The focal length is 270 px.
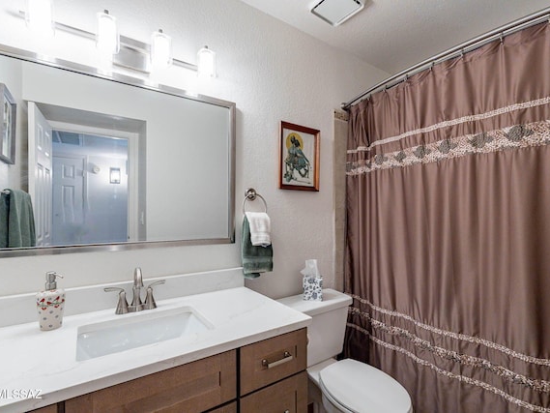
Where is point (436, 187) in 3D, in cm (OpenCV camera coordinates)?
(84, -10, 142)

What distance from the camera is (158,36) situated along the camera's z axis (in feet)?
3.81

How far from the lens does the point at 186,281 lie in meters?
1.24

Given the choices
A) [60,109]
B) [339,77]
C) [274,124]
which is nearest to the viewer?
[60,109]

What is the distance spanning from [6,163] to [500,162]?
1.96 m

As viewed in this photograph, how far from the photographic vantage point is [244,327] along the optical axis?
92 cm

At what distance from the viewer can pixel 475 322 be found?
50.2 inches

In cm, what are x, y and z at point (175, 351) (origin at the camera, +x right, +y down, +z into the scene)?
(-28, 41, 75)

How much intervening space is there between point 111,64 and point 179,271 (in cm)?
96

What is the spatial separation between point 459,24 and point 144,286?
229 centimetres

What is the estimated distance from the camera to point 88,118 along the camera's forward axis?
42.2 inches

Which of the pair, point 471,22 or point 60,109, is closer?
point 60,109

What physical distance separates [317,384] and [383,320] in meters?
0.56

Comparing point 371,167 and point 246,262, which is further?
point 371,167

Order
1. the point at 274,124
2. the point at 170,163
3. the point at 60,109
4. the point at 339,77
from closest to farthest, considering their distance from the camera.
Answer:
the point at 60,109
the point at 170,163
the point at 274,124
the point at 339,77

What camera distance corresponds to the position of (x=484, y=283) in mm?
1248

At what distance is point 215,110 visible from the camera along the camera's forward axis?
4.53ft

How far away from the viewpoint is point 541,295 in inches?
43.3

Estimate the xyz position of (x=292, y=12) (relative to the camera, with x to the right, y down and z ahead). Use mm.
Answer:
(97, -1115, 1542)

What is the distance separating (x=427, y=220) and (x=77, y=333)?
1.64 meters

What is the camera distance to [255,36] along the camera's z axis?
1.52 m

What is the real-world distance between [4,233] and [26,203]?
0.12 meters

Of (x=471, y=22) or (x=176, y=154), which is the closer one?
(x=176, y=154)
